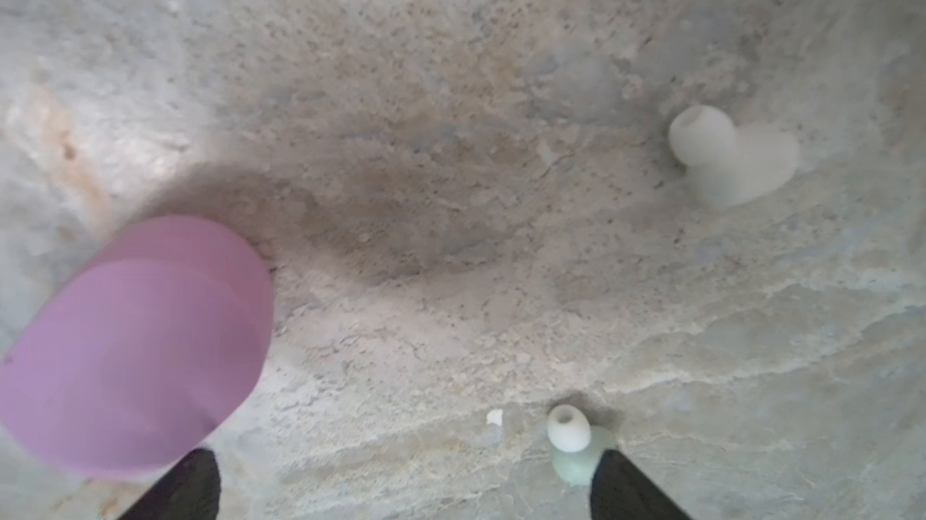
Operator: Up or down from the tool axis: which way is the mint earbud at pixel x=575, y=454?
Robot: down
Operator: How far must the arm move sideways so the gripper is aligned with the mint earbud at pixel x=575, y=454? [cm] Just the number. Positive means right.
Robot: 5.2
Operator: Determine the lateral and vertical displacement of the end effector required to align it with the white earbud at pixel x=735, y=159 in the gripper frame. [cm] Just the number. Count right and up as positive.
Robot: [7.2, 5.5]
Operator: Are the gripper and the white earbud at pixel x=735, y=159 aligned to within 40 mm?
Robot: No.
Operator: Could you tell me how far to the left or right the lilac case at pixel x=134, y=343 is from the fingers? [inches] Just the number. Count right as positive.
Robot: -1.9
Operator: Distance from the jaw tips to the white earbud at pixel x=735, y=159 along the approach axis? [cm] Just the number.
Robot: 2.9
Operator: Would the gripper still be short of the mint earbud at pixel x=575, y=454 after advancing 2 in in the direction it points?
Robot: No.
